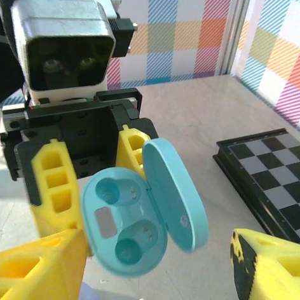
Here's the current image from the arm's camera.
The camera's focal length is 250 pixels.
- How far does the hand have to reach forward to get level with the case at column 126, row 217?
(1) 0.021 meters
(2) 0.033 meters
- (2) 0.033 meters
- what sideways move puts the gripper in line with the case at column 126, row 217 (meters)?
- 0.016 meters left
